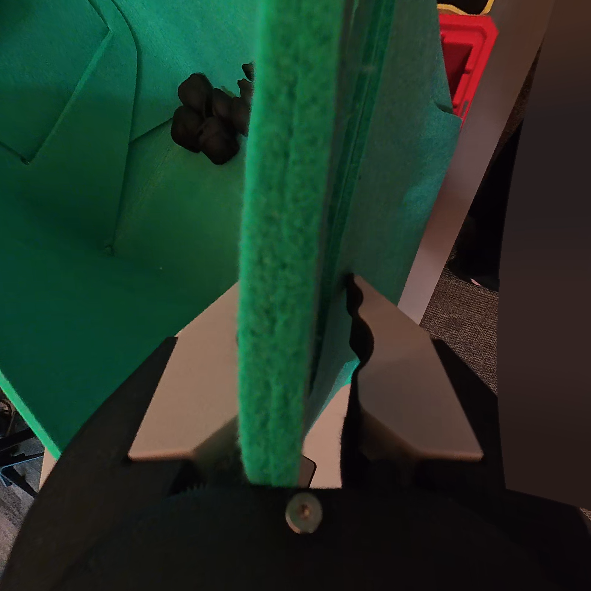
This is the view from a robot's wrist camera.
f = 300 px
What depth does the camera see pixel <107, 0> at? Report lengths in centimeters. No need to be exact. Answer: 36 centimetres
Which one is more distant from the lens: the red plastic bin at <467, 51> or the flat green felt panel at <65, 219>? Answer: the flat green felt panel
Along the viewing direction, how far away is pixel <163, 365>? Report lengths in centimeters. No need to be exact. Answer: 8 centimetres
